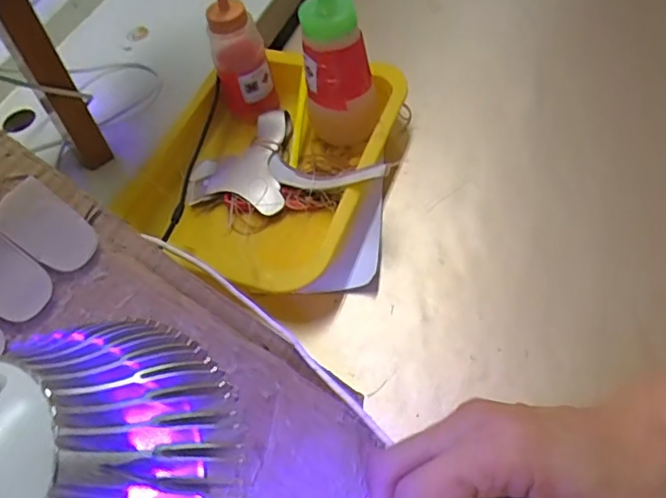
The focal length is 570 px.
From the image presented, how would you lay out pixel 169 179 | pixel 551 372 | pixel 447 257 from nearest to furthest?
1. pixel 551 372
2. pixel 447 257
3. pixel 169 179

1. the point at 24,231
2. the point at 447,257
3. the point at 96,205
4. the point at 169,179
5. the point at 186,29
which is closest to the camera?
the point at 24,231

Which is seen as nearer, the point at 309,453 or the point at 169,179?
the point at 309,453

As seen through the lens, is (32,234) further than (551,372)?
No

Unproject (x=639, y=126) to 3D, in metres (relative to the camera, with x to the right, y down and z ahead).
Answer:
(0.601, -0.240, 1.124)

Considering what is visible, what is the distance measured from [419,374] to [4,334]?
0.847 ft

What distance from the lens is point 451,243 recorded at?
0.457 meters

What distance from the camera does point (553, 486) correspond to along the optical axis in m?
0.195

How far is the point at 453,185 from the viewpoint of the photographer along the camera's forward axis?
19.36 inches

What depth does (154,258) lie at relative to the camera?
1.112ft

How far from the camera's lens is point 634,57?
0.908 meters

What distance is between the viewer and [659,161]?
1.261 metres

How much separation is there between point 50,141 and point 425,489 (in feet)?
1.608

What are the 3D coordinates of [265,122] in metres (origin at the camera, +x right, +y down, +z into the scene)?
(-0.065, -0.121, 0.546)

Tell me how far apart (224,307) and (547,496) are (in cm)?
22.1

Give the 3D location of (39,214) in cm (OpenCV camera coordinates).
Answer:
(-15.4, -1.8, 29.9)

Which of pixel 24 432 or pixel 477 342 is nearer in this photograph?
pixel 24 432

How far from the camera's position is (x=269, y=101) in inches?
22.05

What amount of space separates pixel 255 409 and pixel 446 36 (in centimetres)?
54.0

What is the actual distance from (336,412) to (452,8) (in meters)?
0.484

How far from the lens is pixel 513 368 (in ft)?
1.297

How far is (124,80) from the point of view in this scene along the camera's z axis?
1.943 ft

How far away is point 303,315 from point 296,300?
0.044 feet
